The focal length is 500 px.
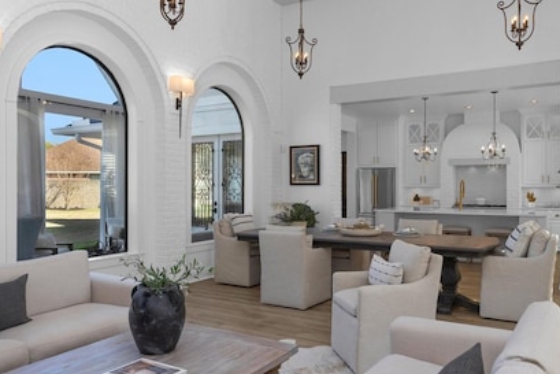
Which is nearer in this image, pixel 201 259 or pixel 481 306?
pixel 481 306

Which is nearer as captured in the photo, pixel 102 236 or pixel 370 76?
pixel 102 236

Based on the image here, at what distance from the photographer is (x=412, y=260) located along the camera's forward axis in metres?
3.52

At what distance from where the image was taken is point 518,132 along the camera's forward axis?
1050cm

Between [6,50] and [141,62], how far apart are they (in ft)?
4.92

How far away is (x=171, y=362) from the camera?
89.5 inches

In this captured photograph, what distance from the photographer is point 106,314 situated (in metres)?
3.24

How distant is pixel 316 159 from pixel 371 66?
5.10 feet

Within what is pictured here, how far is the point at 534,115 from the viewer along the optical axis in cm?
1011

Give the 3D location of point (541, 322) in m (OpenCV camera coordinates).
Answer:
(0.87, 0.45, 1.59)

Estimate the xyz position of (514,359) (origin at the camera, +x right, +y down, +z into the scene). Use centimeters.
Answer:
(63, 46, 130)

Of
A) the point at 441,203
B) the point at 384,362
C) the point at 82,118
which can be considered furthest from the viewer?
the point at 441,203

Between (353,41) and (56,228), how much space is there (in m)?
4.67

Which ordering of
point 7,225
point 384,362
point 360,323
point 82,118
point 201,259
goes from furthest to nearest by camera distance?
point 201,259 → point 82,118 → point 7,225 → point 360,323 → point 384,362

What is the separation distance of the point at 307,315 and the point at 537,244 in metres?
2.23

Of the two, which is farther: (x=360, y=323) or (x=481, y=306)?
(x=481, y=306)

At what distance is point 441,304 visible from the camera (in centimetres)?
474

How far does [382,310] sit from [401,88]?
430cm

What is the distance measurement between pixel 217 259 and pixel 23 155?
245cm

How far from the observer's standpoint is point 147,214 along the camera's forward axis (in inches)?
228

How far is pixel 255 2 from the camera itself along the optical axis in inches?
287

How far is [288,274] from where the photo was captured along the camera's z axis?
4.89 m

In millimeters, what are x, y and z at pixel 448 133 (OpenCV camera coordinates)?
(3751, -1181, 10939)
